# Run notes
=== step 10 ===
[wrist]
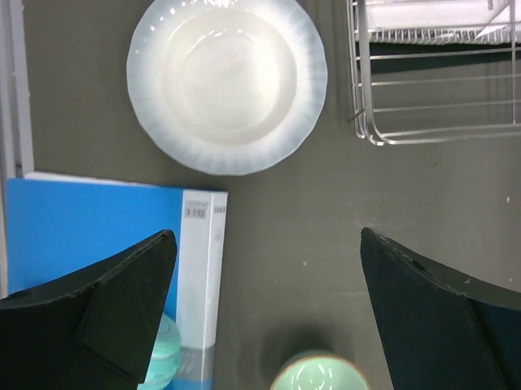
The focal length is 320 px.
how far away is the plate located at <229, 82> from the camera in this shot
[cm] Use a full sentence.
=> Relative to the camera, the plate located at <229, 82> sits at a depth of 35.7 centimeters.
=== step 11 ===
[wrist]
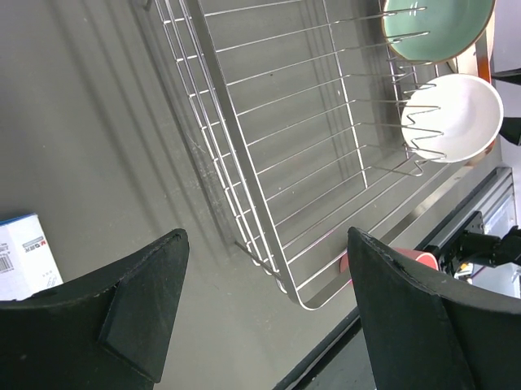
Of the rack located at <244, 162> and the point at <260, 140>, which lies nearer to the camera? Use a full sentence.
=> Between the rack located at <244, 162> and the point at <260, 140>, the one that comes first in depth is the rack located at <244, 162>.
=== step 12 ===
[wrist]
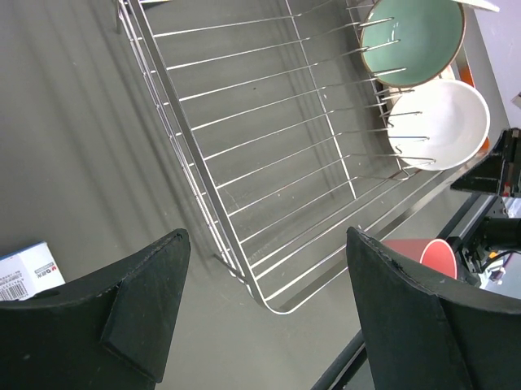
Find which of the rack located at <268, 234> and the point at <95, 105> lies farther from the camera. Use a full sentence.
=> Between the rack located at <268, 234> and the point at <95, 105>, the greater distance from the camera belongs to the rack located at <268, 234>.
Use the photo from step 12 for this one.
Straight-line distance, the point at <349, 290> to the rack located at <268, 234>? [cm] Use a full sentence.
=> The vector from the point at <349, 290> to the rack located at <268, 234> has a length of 15.2 centimeters.
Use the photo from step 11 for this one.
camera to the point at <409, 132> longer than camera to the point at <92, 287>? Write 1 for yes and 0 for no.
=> 1
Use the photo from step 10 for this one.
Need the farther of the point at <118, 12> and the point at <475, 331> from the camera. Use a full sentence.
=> Of the two, the point at <118, 12> and the point at <475, 331>, the farther is the point at <118, 12>.
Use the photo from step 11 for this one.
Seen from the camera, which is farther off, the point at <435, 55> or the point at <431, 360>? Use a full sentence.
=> Of the pair the point at <435, 55> and the point at <431, 360>, the one farther out is the point at <435, 55>.
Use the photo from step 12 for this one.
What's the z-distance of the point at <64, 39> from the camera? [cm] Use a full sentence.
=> The image puts the point at <64, 39> at a depth of 26.8 centimeters.
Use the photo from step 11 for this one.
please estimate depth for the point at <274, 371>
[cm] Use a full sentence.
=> The image puts the point at <274, 371> at a depth of 38.7 centimeters.
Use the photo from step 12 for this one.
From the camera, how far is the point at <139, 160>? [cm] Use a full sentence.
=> Seen from the camera, the point at <139, 160> lies at a depth of 29.5 centimeters.
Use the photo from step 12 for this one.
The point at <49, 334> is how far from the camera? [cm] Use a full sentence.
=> From the lens, the point at <49, 334> is about 5.6 centimeters away.
